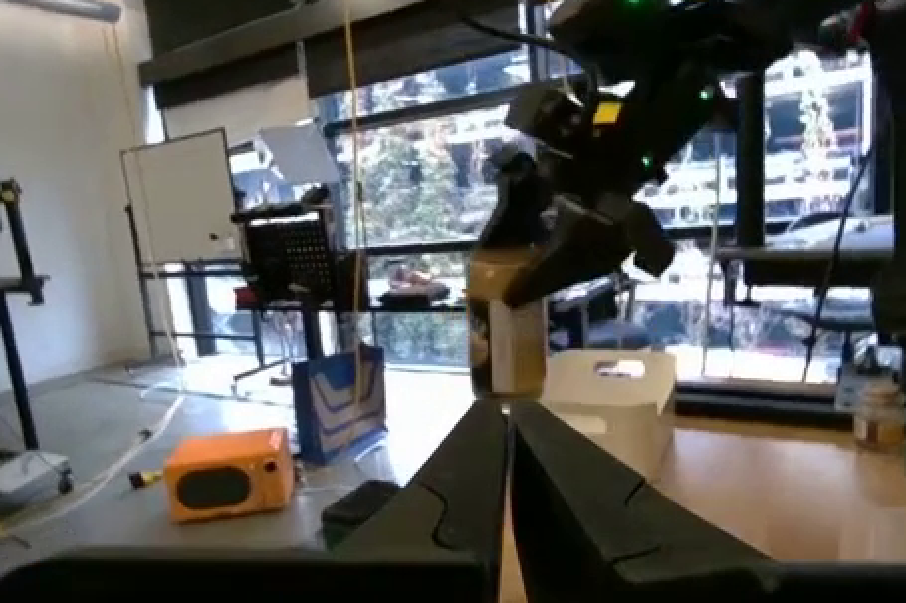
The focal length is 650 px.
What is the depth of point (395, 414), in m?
3.66
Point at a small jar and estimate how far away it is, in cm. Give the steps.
Pixel: (881, 410)
Endpoints: (881, 379), (881, 450)
Apparent size = 450 − 379 = 71 px
True size ≈ 6.8 cm
Distance from the camera = focal length × true size / apparent size = 650 × 6.8 / 71 = 62.3 cm
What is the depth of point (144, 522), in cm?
257.4
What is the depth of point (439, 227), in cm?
398.5
